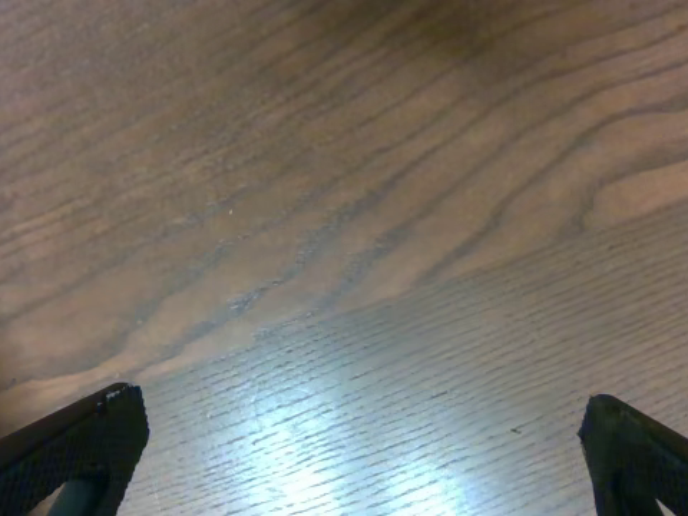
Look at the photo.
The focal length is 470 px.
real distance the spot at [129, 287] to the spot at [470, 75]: 18.3 cm.
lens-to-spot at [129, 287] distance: 22.3 cm.
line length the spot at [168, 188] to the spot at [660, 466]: 20.4 cm.
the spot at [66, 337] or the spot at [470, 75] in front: The spot at [470, 75].
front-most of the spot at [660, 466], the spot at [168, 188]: The spot at [660, 466].
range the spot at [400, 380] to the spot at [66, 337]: 16.3 cm.
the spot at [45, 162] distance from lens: 21.7 cm.
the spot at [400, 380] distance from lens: 21.9 cm.
